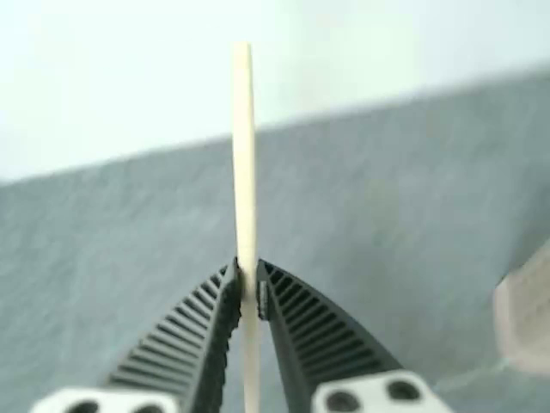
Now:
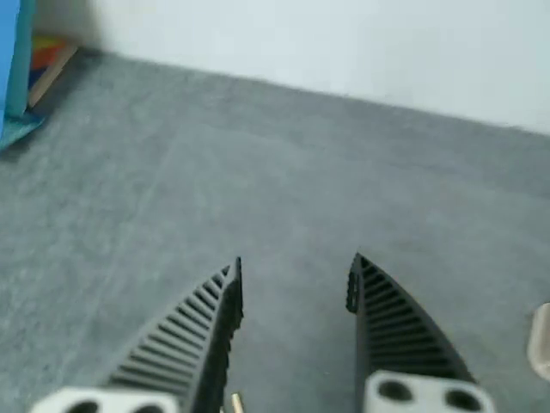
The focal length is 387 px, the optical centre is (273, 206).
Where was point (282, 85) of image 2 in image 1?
[179, 147]
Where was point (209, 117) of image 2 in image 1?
[113, 214]
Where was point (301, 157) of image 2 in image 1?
[221, 220]
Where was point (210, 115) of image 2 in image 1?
[114, 212]
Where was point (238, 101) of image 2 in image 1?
[139, 184]
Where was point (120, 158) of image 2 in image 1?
[33, 301]
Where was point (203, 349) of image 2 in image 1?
on the gripper
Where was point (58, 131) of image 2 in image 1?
out of view
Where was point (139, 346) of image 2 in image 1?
on the gripper
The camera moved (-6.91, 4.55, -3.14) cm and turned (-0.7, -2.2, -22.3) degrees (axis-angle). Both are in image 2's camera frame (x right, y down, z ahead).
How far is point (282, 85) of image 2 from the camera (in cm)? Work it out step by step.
In image 1: (179, 147)
Lens distortion: small
Without the rotation = (179, 147) rotated by (0.7, 2.2, 22.3) degrees = (224, 114)
Parallax in x = 224 - 282 = -58 px
Pixels from centre = 224 - 273 = -49 px
Depth = (focal length × move right - pixels from centre × move ahead) / parallax = (387 × (-6.91) - (-49) × (-3.14)) / (-58) = (-2674.17 - 153.86) / (-58) = -2828.03 / (-58) = 48.8 cm
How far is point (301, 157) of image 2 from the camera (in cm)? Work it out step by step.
In image 1: (221, 220)
Lens distortion: small
Without the rotation = (221, 220) rotated by (0.7, 2.2, 22.3) degrees = (235, 197)
Parallax in x = 235 - 301 = -66 px
Pixels from centre = 235 - 273 = -38 px
Depth = (focal length × move right - pixels from centre × move ahead) / parallax = (387 × (-6.91) - (-38) × (-3.14)) / (-66) = (-2674.17 - 119.32) / (-66) = -2793.49 / (-66) = 42.3 cm
